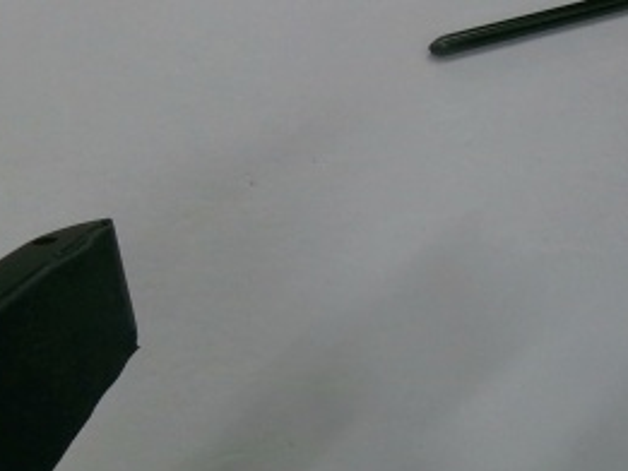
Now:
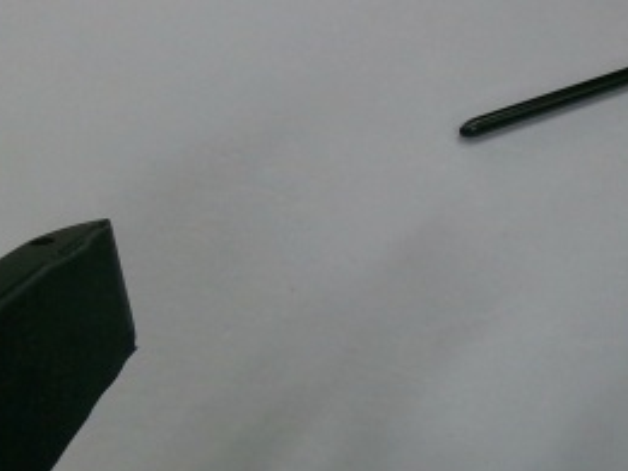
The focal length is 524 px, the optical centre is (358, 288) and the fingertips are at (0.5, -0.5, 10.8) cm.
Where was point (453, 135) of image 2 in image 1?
[423, 52]
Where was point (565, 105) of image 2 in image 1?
[539, 30]
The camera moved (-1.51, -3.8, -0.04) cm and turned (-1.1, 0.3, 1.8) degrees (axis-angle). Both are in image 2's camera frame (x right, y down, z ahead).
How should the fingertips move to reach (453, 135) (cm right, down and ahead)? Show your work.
In image 1: (423, 52)
Lens distortion: small
Corrected for the turn = (423, 52) rotated by (1.1, -0.3, -1.8) degrees = (413, 38)
Disparity in y = 38 - 135 = -97 px
Pixels from centre = 38 - 288 = -250 px
Depth = (focal length × move down - pixels from centre × move ahead) / disparity = (524 × (-3.8) - (-250) × (-0.04)) / (-97) = (-1991.2 - 10) / (-97) = -2001.2 / (-97) = 20.6 cm
Right of the camera = (x - centre x) × depth / focal length = (453 - 358) × 20.6 / 524 = 3.7 cm
Down from the camera = (y - centre y) × depth / focal length = (135 - 288) × 20.6 / 524 = -6.0 cm
Offset = (right, down, depth) - fingertips = (3.7, -6.0, 20.6) - (0.5, -0.5, 10.8) = (3.2, -5.5, 9.8) cm
Between the fingers? no
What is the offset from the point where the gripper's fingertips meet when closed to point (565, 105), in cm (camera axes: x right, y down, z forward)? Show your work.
In image 1: (539, 30)
Lens distortion: small
Corrected for the turn = (539, 30) rotated by (1.1, -0.3, -1.8) degrees = (529, 12)
Disparity in y = 12 - 105 = -93 px
Pixels from centre = 12 - 288 = -276 px
Depth = (focal length × move down - pixels from centre × move ahead) / disparity = (524 × (-3.8) - (-276) × (-0.04)) / (-93) = (-1991.2 - 11.04) / (-93) = -2002.24 / (-93) = 21.5 cm
Right of the camera = (x - centre x) × depth / focal length = (565 - 358) × 21.5 / 524 = 8.5 cm
Down from the camera = (y - centre y) × depth / focal length = (105 - 288) × 21.5 / 524 = -7.5 cm
Offset = (right, down, depth) - fingertips = (8.5, -7.5, 21.5) - (0.5, -0.5, 10.8) = (8.0, -7.0, 10.7) cm
Between the fingers? no
